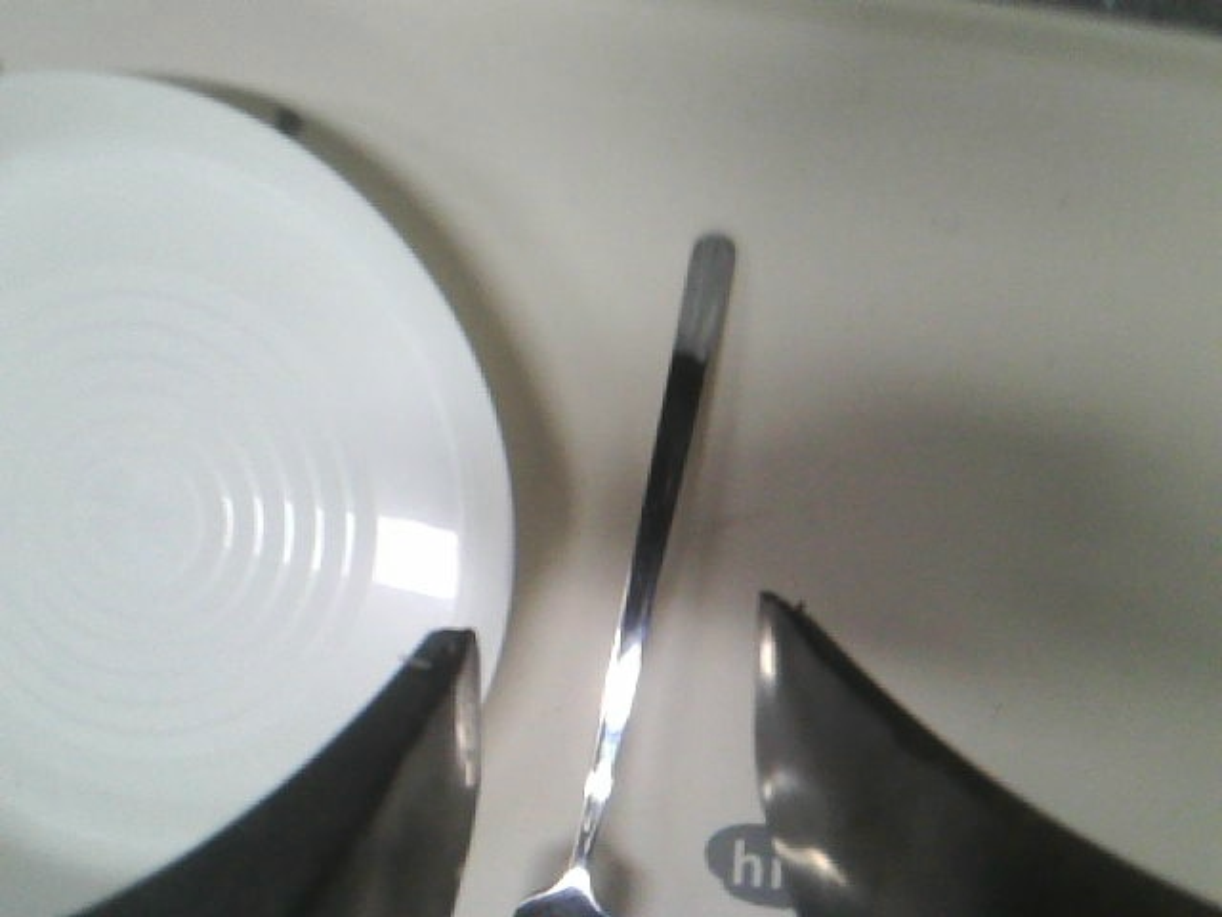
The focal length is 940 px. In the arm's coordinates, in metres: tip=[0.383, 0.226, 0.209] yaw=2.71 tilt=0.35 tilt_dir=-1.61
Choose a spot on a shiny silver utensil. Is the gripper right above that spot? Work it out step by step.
Shiny silver utensil: pixel (673, 438)
Spot straight below the gripper: (680, 568)
Gap right in the image: about -0.001 m
Gap up in the image: about 0.028 m
Image right, in the arm's axes = (cos(yaw), sin(yaw)) = (cos(2.71), sin(2.71)) = (-0.908, 0.418)
Image up, in the arm's axes = (-sin(yaw), cos(yaw)) = (-0.418, -0.908)
Move = gap right * image right + gap up * image up = -0.001 * (-0.908, 0.418) + 0.028 * (-0.418, -0.908) = (-0.011, -0.026) m
New position = tip + move = (0.383, 0.226) + (-0.011, -0.026) = (0.372, 0.200) m
Length of the move = sqrt((-0.011)^2 + (-0.026)^2) = 0.028 m
Lined up (within 0.02 m)? 0.028 >= 0.02, so no
